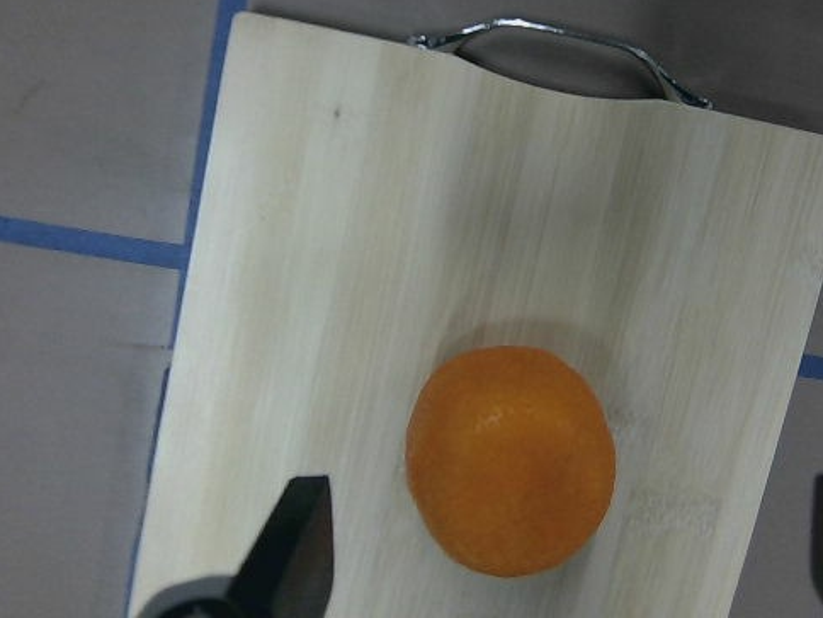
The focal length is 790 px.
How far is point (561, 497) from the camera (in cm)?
24.8
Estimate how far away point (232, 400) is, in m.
0.305
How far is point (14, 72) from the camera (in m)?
0.294
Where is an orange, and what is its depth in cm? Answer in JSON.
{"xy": [509, 443], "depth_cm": 24.6}
